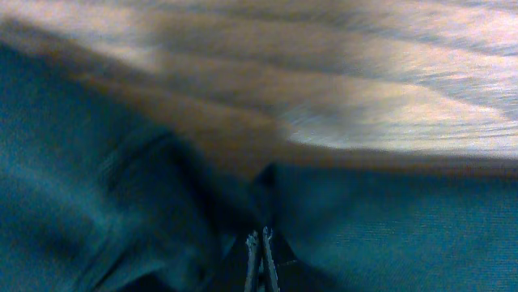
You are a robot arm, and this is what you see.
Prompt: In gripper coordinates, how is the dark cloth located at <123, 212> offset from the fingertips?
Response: 0.053 m left, then 0.004 m up, then 0.010 m forward

